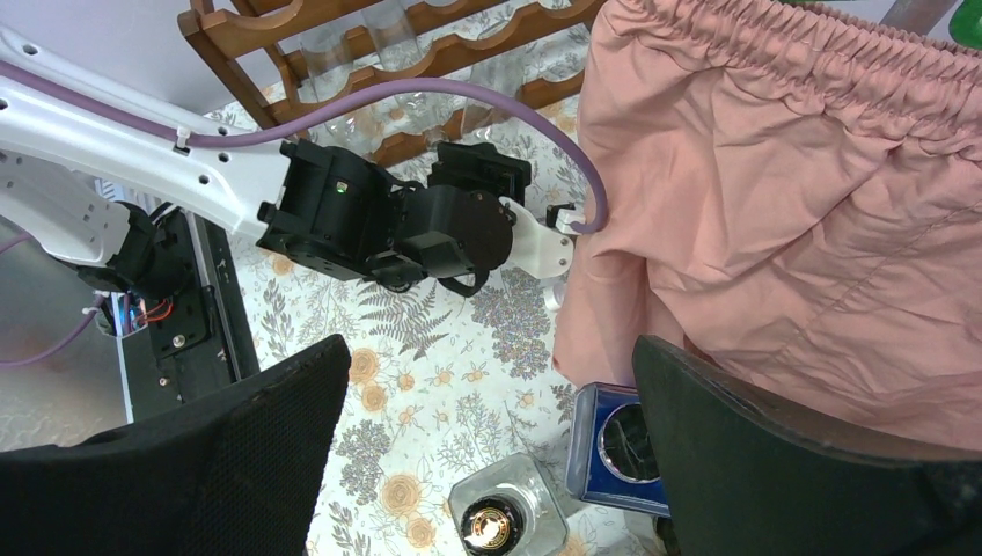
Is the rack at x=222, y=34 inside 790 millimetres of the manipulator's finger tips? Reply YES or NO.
YES
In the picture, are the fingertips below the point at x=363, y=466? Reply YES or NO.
NO
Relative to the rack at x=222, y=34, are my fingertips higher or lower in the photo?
lower
